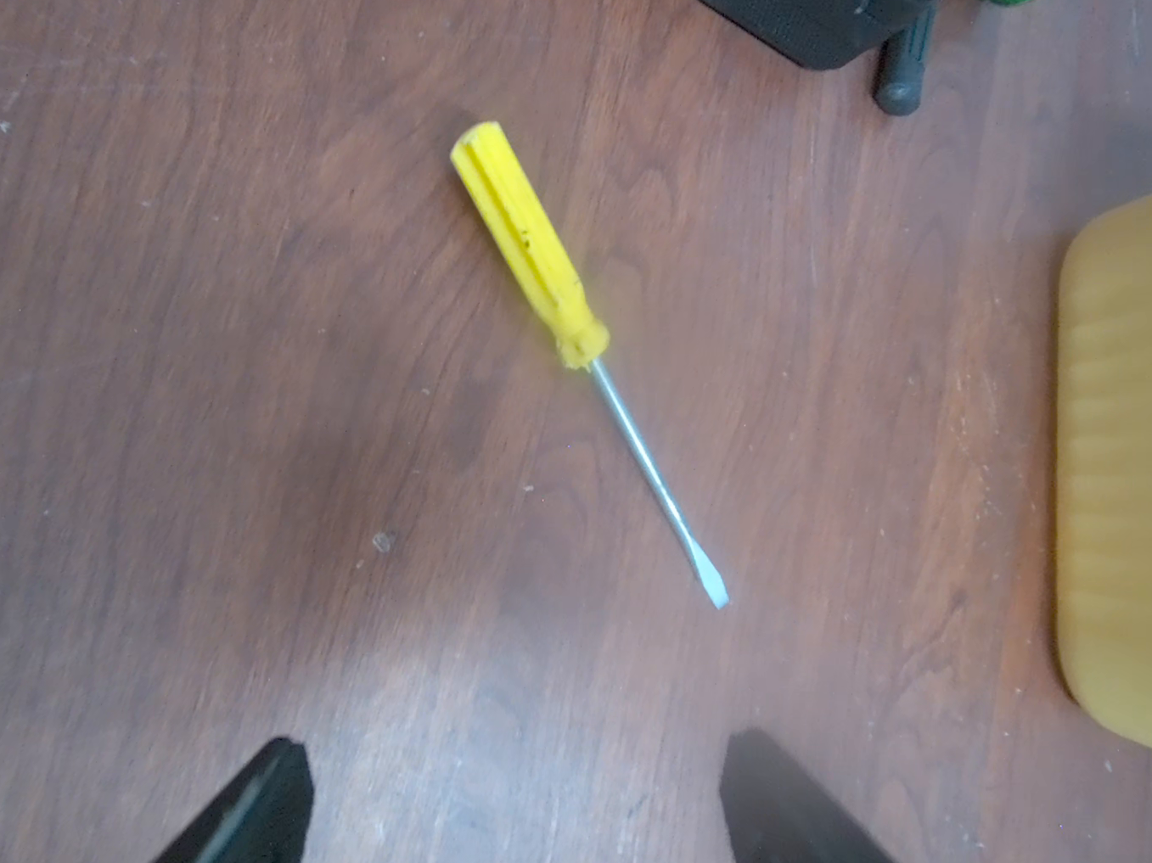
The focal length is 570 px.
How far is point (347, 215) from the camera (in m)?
0.161
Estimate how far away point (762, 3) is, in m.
0.196
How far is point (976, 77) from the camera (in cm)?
25.8
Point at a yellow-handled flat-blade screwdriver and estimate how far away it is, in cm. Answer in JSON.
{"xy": [486, 164], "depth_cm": 15.8}
